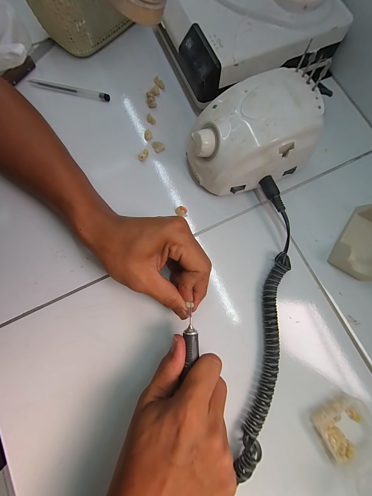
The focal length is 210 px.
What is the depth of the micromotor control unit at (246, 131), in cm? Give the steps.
Edges: (189, 166), (322, 99)
Real span across the line of sight ≈ 18.2 cm
Apparent span = √((322 - 189)² + (166 - 99)²) = 149 px
Distance from the camera = focal length · real span / apparent span = 210 · 18.2 / 149 = 25.7 cm
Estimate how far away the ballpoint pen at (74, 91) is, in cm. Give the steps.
Edges: (28, 81), (110, 98)
Real span across the line of sight ≈ 12.8 cm
Apparent span = √((110 - 28)² + (98 - 81)²) = 84 px
Distance from the camera = focal length · real span / apparent span = 210 · 12.8 / 84 = 32.0 cm
